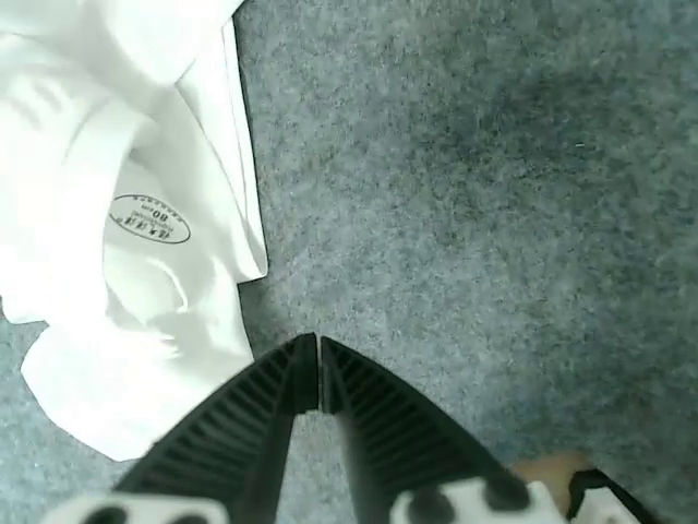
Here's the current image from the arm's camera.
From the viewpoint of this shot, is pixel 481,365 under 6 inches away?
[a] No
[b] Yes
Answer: a
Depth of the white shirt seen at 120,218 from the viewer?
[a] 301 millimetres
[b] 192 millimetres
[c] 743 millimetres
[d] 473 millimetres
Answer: b
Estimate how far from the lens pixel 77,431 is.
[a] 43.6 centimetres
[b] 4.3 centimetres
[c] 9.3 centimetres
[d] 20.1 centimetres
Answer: d
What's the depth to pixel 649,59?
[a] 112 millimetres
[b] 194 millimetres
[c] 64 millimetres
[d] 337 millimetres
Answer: b
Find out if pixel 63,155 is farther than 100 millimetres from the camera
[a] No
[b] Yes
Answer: b
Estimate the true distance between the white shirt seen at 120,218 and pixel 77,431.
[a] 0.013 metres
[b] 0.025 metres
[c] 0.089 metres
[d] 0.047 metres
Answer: c
